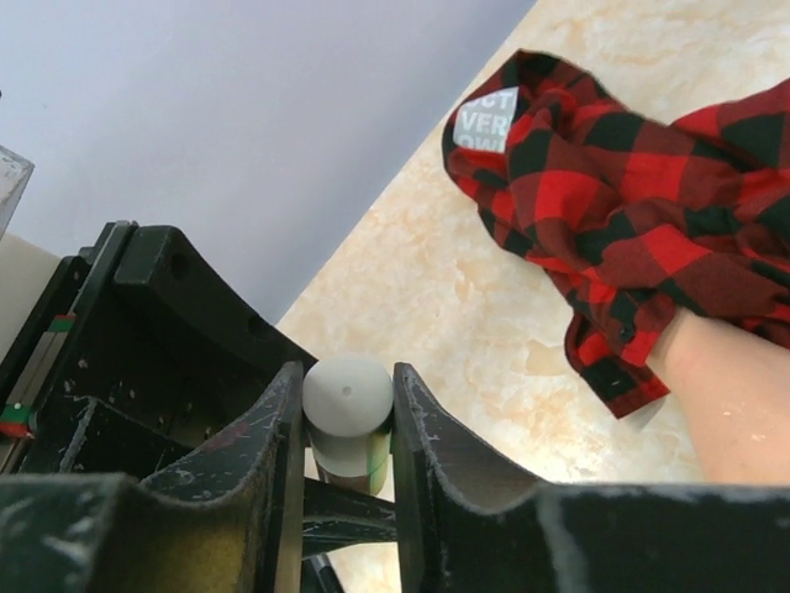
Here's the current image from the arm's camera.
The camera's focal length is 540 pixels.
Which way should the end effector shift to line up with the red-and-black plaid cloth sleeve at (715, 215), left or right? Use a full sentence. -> Relative to the end effector, the red-and-black plaid cloth sleeve at (715, 215) falls on the right.
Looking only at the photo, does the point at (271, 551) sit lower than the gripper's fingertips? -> Yes.
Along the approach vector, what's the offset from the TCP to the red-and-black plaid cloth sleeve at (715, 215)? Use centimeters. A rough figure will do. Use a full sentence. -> Along the tool axis, the red-and-black plaid cloth sleeve at (715, 215) sits beyond the tool tip by 13cm.
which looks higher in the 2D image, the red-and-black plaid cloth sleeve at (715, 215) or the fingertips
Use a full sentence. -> In the 2D image, the red-and-black plaid cloth sleeve at (715, 215) appears higher than the fingertips.
